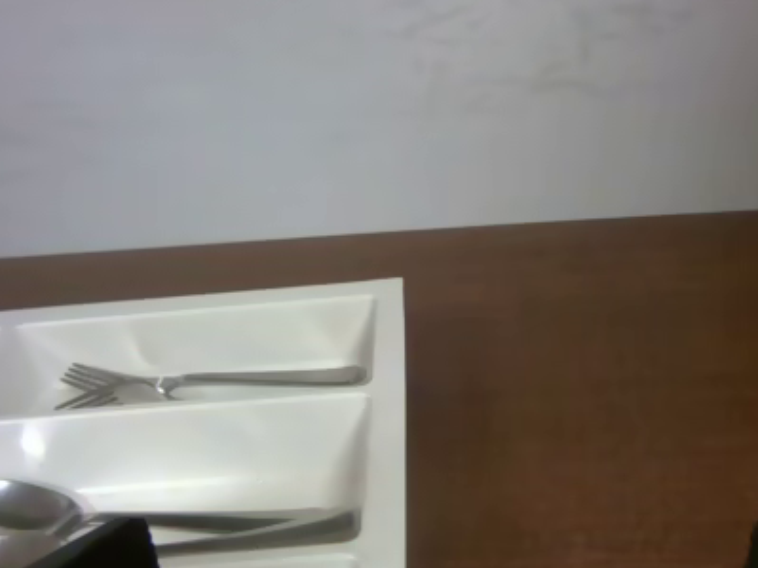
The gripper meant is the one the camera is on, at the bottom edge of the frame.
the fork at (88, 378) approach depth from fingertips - 28.2 cm
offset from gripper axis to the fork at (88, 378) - 23.8 cm left, 13.3 cm down
